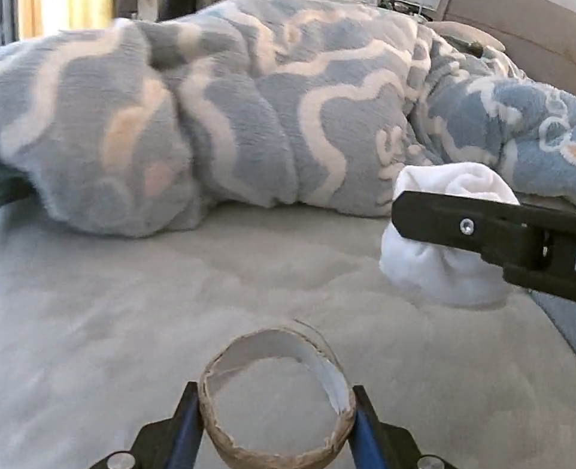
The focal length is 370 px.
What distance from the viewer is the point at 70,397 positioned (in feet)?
0.476

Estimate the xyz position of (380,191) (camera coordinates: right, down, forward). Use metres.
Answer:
(0.081, -0.040, 0.319)

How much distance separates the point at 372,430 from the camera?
84 millimetres

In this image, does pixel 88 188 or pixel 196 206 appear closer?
pixel 88 188

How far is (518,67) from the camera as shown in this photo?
1.354 meters

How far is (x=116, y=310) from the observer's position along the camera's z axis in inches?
7.71

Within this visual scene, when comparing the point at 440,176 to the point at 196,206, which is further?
the point at 196,206

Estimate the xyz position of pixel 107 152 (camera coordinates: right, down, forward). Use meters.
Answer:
(-0.102, -0.051, 0.191)

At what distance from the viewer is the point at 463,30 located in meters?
1.357

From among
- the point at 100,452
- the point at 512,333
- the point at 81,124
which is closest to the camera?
the point at 100,452

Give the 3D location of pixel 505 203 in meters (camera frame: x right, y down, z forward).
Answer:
(0.065, -0.012, 0.097)

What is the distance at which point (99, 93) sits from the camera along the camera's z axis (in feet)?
0.593

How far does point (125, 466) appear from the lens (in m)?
0.062

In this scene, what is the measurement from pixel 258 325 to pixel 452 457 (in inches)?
5.28

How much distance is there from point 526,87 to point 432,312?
9.77 inches

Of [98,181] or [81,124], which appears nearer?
[81,124]

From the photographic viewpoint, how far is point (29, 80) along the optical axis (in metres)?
0.159

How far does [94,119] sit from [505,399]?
0.298 meters

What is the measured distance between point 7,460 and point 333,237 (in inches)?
10.87

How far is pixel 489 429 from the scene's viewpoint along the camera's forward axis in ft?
0.548

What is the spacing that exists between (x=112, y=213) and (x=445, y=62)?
1.457ft

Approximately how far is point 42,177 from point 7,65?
82 millimetres

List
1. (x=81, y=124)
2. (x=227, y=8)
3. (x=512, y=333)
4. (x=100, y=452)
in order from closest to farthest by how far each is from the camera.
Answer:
(x=100, y=452)
(x=81, y=124)
(x=512, y=333)
(x=227, y=8)
